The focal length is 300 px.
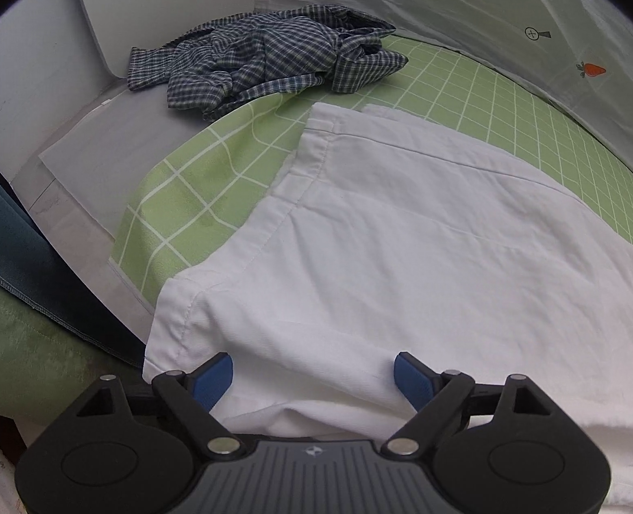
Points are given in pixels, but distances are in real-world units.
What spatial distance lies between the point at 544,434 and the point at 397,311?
13.2 centimetres

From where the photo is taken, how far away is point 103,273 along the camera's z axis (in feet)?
0.67

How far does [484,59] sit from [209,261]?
0.61m

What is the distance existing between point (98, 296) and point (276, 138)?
21.6 centimetres

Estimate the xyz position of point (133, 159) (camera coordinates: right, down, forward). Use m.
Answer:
(-0.197, -0.111, 0.273)

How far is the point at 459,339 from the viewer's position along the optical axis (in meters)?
0.17

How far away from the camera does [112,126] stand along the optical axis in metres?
0.31

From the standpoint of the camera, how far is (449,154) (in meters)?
0.24

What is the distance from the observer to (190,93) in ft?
0.93

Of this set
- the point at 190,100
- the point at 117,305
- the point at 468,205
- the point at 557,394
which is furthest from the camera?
the point at 190,100

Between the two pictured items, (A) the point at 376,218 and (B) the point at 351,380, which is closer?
(B) the point at 351,380

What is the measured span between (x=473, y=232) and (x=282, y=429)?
18.8cm

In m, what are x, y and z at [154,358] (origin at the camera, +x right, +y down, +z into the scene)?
(-0.093, 0.056, 0.148)

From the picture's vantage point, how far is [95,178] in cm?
26.3

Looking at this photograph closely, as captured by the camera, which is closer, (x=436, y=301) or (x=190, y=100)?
(x=436, y=301)

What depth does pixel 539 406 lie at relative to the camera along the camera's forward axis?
0.215 ft

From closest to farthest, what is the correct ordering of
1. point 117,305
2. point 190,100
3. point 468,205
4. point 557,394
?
point 557,394 < point 117,305 < point 468,205 < point 190,100

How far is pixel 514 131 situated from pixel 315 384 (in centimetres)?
40.3

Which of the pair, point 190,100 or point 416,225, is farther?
point 190,100

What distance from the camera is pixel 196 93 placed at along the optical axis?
27.8cm

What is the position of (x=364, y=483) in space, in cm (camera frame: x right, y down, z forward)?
(0.9, 4.2, 4.5)

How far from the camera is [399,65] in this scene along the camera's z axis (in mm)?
316

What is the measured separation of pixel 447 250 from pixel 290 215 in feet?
0.38
